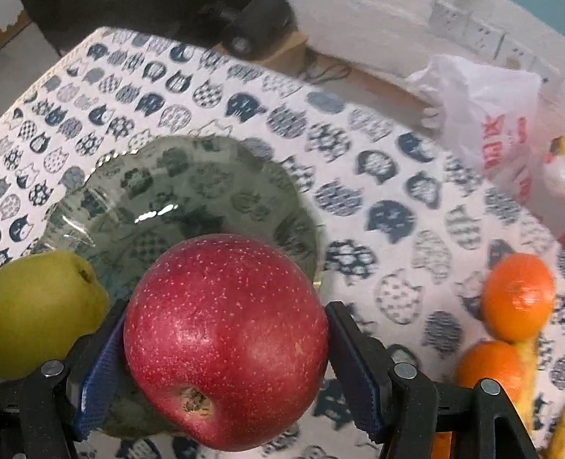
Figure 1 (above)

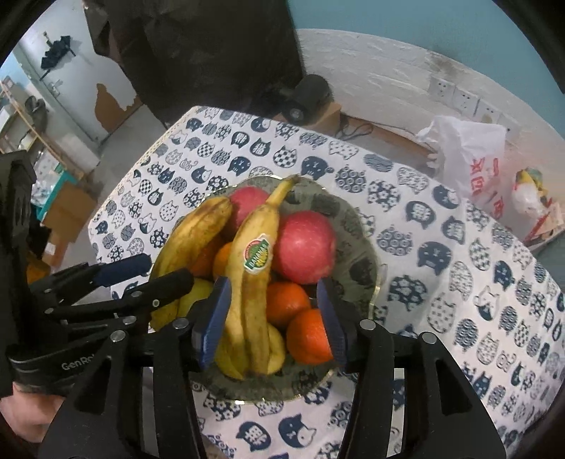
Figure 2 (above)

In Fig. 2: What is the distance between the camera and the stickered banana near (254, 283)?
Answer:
0.155 meters.
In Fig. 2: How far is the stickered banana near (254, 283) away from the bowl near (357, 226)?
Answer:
0.110 meters.
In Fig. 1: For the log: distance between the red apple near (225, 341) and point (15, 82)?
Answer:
1.932 meters.
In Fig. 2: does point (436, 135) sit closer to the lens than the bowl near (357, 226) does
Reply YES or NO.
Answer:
NO.
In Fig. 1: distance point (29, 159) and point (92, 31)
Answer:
0.395 meters.
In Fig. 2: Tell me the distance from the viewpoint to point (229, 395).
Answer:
0.145 meters.
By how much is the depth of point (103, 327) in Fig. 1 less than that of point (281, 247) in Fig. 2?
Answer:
0.101 meters.
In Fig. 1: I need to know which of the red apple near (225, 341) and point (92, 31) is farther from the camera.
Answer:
Point (92, 31).
